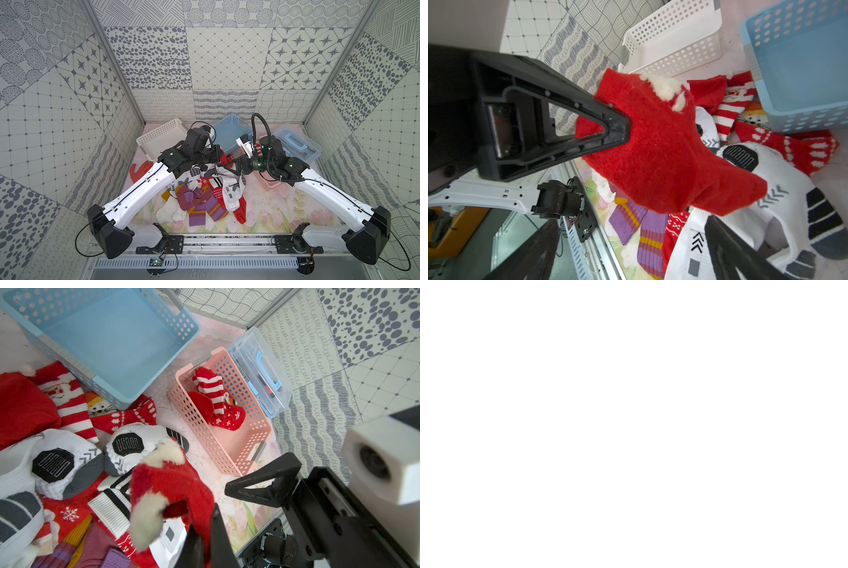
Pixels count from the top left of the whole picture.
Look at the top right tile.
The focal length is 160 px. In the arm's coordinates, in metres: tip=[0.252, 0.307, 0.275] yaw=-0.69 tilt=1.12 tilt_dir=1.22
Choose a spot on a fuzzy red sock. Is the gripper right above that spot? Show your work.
Fuzzy red sock: at (662, 150)
Spot straight below the gripper: (712, 235)
Offset right in the picture ≈ 0.028 m, ignoring height (the point only appears left of the landing spot because of the viewpoint)
Offset up in the picture ≈ 0.036 m
Picture right, in the arm's axes = (cos(yaw), sin(yaw)) = (cos(-0.69), sin(-0.69)) = (0.771, -0.637)
Picture up, in the arm's axes = (-sin(yaw), cos(yaw)) = (0.637, 0.771)
Move = offset right × picture right + offset up × picture up = 0.028 × (0.771, -0.637) + 0.036 × (0.637, 0.771) = (0.045, 0.010) m
Goal = tip + move = (0.252, 0.307) + (0.045, 0.010) = (0.297, 0.317) m
Length of the move = √(0.045² + 0.010²) = 0.046 m
Lined up (within 0.02 m)? 0.046 ≥ 0.02, so no
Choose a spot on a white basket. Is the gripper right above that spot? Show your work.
White basket: at (674, 56)
Spot straight below the gripper: (712, 235)
Offset right in the picture ≈ 0.015 m, ignoring height (the point only appears left of the landing spot because of the viewpoint)
Offset up in the picture ≈ 0.367 m
Picture right, in the arm's axes = (cos(yaw), sin(yaw)) = (cos(-0.69), sin(-0.69)) = (0.771, -0.637)
Picture up, in the arm's axes = (-sin(yaw), cos(yaw)) = (0.637, 0.771)
Move = offset right × picture right + offset up × picture up = 0.015 × (0.771, -0.637) + 0.367 × (0.637, 0.771) = (0.245, 0.273) m
Goal = tip + move = (0.252, 0.307) + (0.245, 0.273) = (0.497, 0.580) m
Length of the move = √(0.245² + 0.273²) = 0.367 m
Lined up (within 0.02 m)? 0.367 ≥ 0.02, so no
